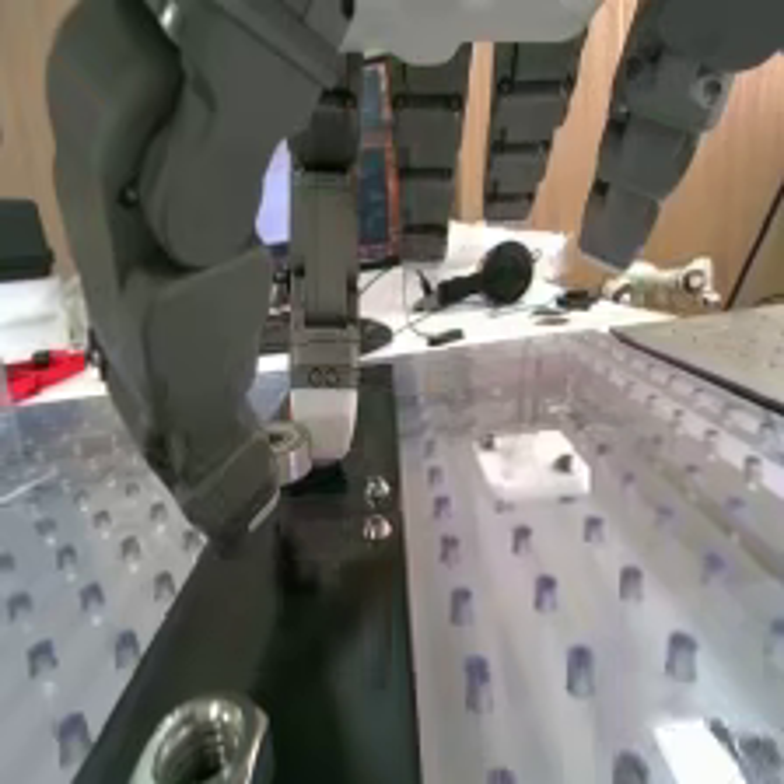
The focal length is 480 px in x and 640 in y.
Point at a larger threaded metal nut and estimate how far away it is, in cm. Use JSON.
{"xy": [201, 743], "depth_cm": 7.8}
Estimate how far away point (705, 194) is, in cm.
255.1
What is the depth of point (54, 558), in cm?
18.5
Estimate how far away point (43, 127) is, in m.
2.50
